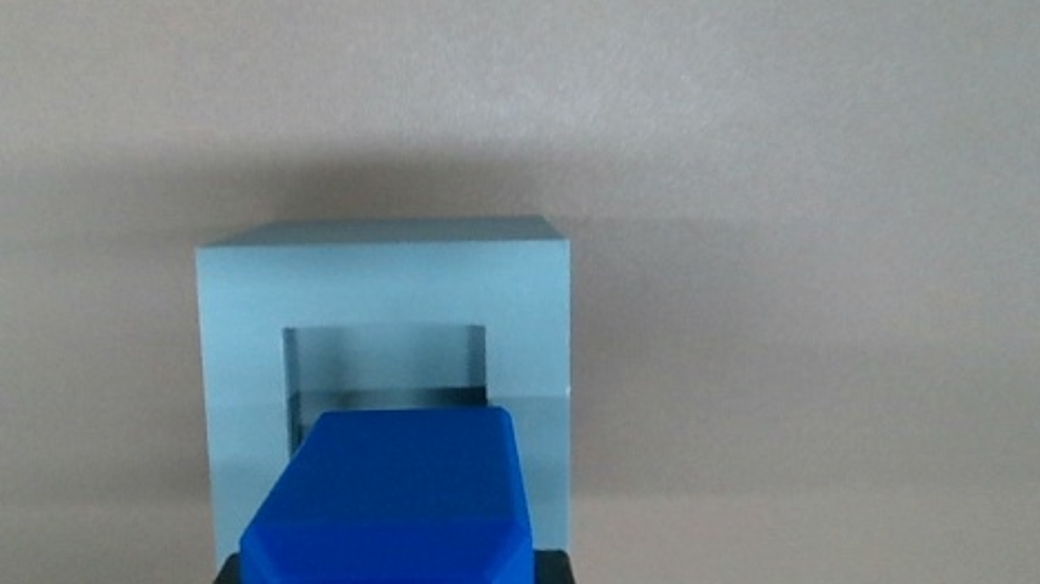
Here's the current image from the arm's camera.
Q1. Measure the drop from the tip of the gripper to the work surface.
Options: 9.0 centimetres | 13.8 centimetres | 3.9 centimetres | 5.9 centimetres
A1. 13.8 centimetres

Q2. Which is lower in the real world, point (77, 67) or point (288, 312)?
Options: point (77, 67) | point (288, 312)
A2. point (77, 67)

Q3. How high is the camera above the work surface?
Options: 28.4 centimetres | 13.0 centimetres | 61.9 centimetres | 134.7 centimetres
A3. 28.4 centimetres

